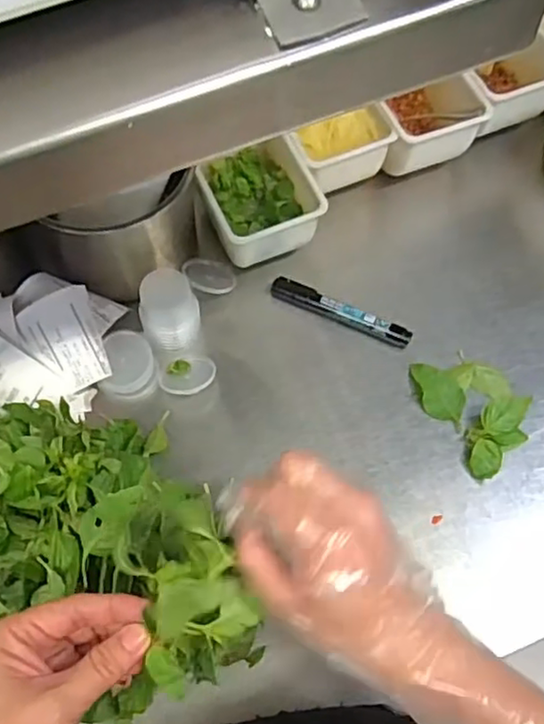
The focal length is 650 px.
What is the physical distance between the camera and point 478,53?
11.30 inches

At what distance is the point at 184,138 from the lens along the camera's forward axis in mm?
264

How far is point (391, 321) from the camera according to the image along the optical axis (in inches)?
23.67

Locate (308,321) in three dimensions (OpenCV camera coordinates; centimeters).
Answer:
(3.2, -3.1, 60.9)

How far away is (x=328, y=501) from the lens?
0.30 m

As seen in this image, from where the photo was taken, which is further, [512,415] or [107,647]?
[512,415]

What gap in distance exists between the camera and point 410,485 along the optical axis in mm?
530

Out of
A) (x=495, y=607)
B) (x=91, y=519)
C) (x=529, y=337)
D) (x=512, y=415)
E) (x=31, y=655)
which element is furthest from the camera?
(x=529, y=337)

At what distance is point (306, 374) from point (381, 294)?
10.7cm

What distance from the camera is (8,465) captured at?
47.5cm

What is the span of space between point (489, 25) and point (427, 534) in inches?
13.97

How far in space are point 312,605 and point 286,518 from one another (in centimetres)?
4.5

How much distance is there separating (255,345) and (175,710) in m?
0.32

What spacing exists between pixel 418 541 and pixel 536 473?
11.5 cm

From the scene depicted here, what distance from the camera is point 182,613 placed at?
11.55 inches

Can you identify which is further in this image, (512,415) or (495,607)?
(512,415)

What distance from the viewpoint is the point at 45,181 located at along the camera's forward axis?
0.831 feet

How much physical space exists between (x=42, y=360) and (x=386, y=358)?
29.6 centimetres

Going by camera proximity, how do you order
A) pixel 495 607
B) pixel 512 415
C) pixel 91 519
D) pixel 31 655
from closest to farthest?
pixel 31 655
pixel 91 519
pixel 495 607
pixel 512 415

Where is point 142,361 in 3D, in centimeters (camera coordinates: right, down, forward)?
(-11.3, 0.4, 57.0)

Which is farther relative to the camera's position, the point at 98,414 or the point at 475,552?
the point at 98,414

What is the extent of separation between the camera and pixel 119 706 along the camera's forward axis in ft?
1.36

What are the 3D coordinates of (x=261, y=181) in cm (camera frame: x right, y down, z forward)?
(-1.1, -16.0, 64.3)
